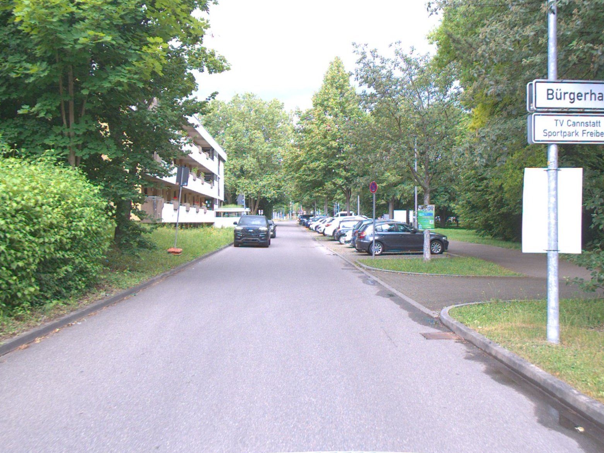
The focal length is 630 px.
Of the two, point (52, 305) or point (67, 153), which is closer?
point (52, 305)

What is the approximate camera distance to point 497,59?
942cm

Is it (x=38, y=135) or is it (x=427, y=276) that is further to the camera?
(x=427, y=276)

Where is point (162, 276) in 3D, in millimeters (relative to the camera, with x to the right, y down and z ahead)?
(-3552, 1198, 16031)

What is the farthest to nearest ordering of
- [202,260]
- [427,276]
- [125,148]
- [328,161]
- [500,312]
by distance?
[328,161] > [202,260] > [427,276] > [125,148] > [500,312]

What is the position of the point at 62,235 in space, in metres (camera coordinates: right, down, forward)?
(-3.67, 0.12, 9.75)

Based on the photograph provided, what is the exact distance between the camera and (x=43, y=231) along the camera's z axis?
29.8 feet

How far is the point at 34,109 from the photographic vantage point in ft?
48.0

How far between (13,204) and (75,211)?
2237mm

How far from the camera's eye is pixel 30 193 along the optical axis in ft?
30.7

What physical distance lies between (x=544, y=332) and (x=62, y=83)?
10.7 metres

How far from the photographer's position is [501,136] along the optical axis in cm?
954

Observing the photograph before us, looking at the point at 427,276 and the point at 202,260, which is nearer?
the point at 427,276

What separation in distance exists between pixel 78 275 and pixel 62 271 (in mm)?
1106

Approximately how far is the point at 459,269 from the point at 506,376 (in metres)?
12.8

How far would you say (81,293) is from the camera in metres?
11.1

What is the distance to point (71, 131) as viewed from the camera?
1363cm

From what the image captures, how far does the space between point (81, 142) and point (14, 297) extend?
6216 mm

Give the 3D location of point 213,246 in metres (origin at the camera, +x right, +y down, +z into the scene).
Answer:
(-4.03, 0.87, 28.61)

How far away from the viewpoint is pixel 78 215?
10.6 metres

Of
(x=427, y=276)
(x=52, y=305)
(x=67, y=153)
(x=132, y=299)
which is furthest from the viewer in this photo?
(x=427, y=276)

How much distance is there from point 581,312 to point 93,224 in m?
8.46

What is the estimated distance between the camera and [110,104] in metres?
15.1
